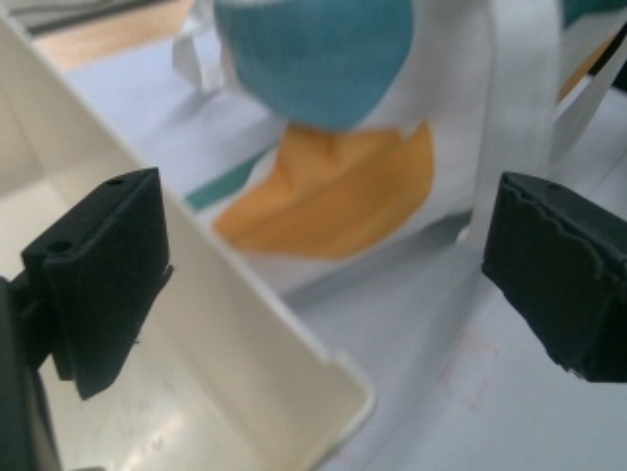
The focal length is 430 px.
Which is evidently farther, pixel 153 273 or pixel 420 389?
pixel 420 389

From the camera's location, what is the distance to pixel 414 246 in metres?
0.308

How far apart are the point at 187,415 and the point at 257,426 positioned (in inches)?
1.72

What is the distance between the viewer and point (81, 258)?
68mm

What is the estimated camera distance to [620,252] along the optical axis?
0.227 feet

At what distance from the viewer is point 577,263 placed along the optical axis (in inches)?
3.01

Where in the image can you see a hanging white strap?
(522, 118)

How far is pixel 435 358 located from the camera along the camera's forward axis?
0.847 ft

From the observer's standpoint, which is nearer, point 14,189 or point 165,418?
point 165,418

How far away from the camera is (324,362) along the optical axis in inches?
3.74

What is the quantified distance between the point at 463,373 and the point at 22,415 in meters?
0.249

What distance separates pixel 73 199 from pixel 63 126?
0.086 meters

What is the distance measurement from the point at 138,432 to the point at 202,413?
0.104 ft

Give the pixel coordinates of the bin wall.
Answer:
(208, 295)

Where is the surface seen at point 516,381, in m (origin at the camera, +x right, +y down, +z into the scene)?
(0.122, 0.088, 0.258)

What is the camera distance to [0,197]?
0.911 ft

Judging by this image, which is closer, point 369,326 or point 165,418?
point 165,418

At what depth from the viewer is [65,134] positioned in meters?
0.191

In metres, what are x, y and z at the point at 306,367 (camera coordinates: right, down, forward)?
(-0.002, 0.033, 0.105)
